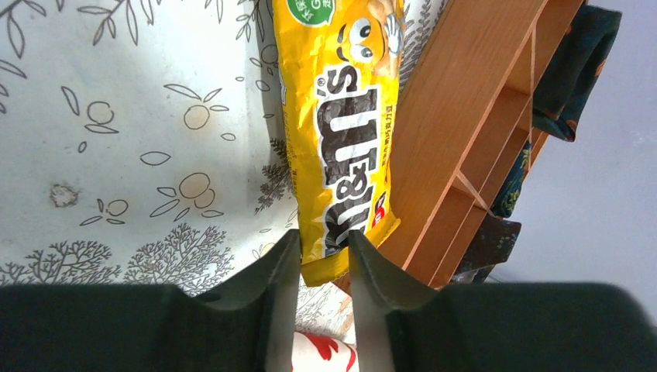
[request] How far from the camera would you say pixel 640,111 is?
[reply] The distance from the camera to pixel 640,111 is 501 mm.
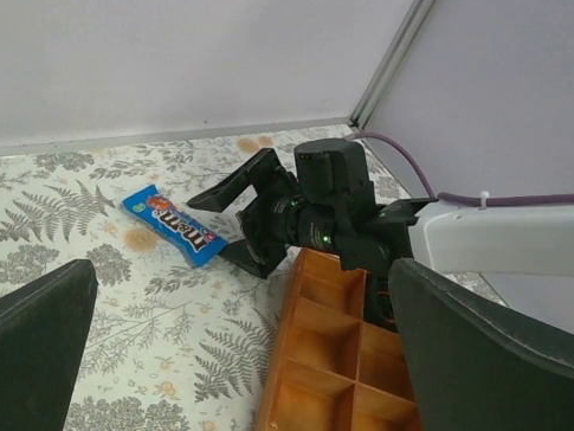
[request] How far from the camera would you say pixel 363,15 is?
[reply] The distance from the camera to pixel 363,15 is 870 mm.
